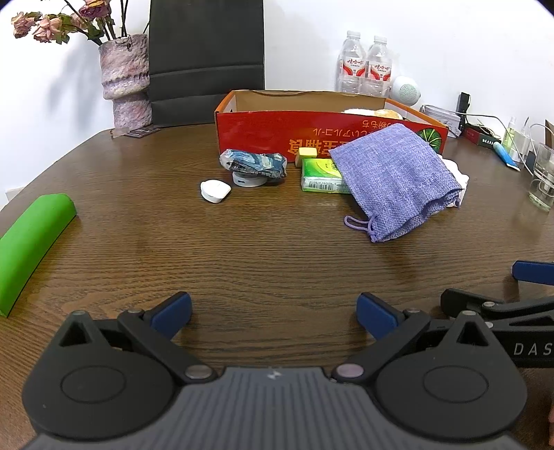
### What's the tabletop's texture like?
The tabletop has a dark brown wood grain.

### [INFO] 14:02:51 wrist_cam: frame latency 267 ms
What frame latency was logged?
The logged frame latency was 267 ms.

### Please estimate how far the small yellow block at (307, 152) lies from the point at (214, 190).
Measured in 3D, the distance from the small yellow block at (307, 152) to the point at (214, 190) is 115 mm.

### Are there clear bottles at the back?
Yes, there are.

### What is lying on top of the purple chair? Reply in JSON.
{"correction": "The chair is black, not purple."}

